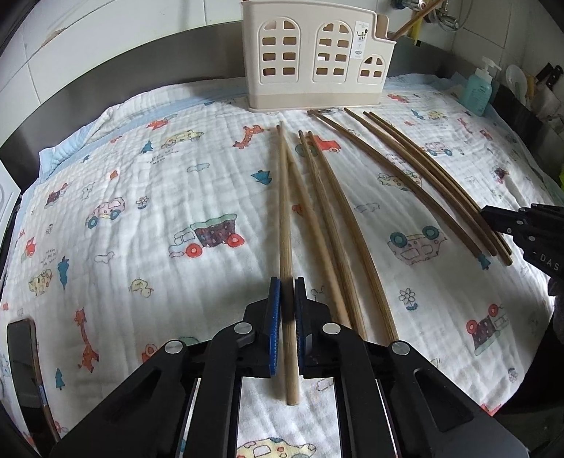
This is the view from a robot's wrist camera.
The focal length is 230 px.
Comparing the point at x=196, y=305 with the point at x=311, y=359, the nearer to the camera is the point at x=311, y=359.
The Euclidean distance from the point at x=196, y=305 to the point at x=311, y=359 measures 8 centimeters.
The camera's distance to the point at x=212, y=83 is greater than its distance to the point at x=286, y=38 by 11 centimeters.
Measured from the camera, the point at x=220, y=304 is 12 centimeters away.
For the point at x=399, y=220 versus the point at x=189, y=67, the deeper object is the point at x=189, y=67.
